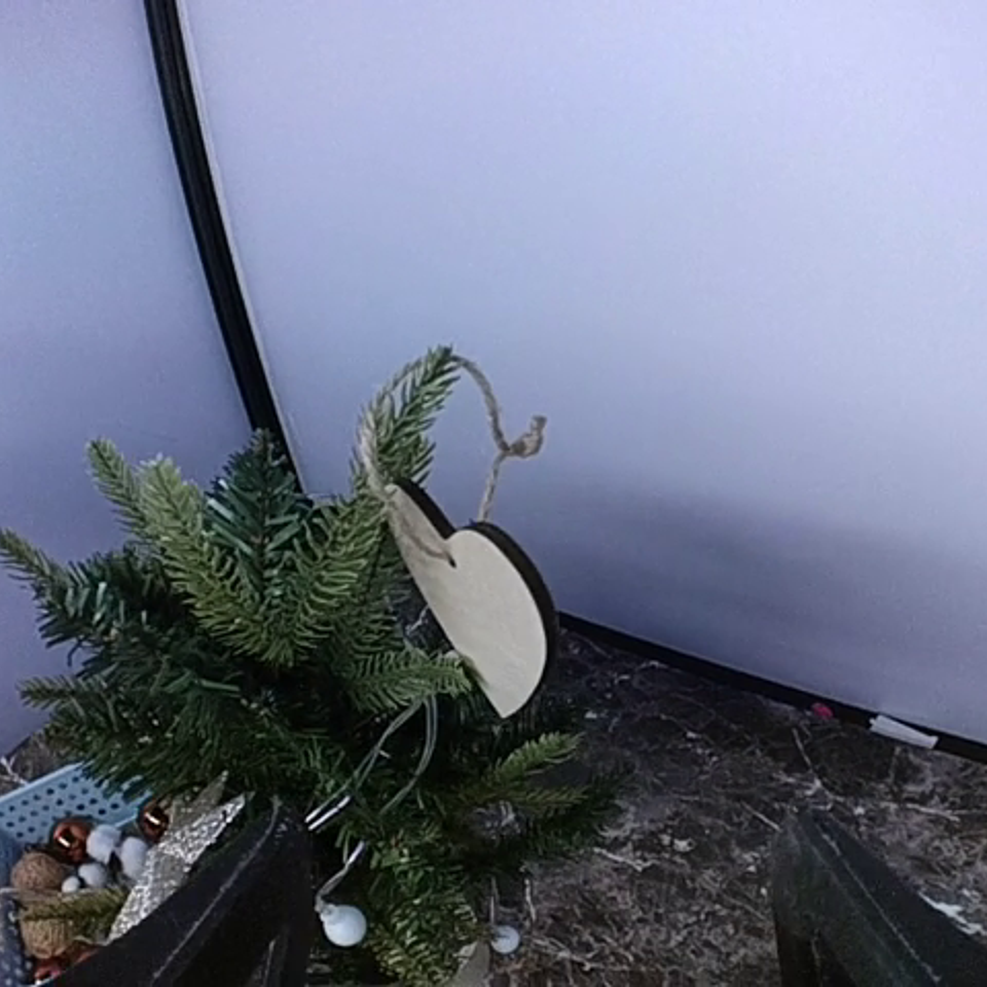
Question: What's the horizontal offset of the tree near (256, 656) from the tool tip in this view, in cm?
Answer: 9 centimeters left.

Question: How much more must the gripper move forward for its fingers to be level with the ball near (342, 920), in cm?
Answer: 6 centimeters.

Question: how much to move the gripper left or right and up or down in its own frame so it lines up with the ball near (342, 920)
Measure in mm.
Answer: 70 millimeters left and 137 millimeters down.

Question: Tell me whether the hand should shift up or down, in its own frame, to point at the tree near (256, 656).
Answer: Down.

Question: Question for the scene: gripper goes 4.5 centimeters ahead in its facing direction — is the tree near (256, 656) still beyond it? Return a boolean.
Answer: True

